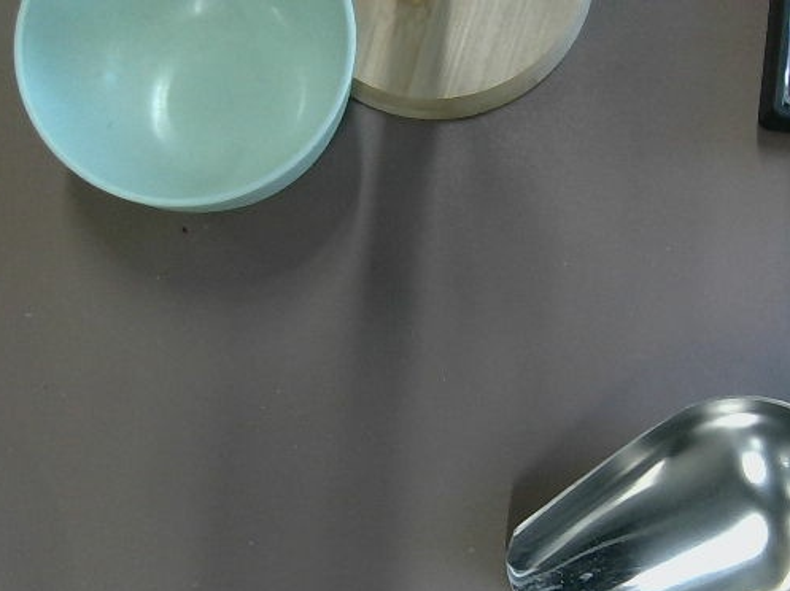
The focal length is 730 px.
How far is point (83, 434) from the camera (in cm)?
33.2
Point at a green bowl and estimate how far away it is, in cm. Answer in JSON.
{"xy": [185, 92], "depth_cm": 33.6}
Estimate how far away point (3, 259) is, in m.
0.337
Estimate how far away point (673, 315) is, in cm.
33.6
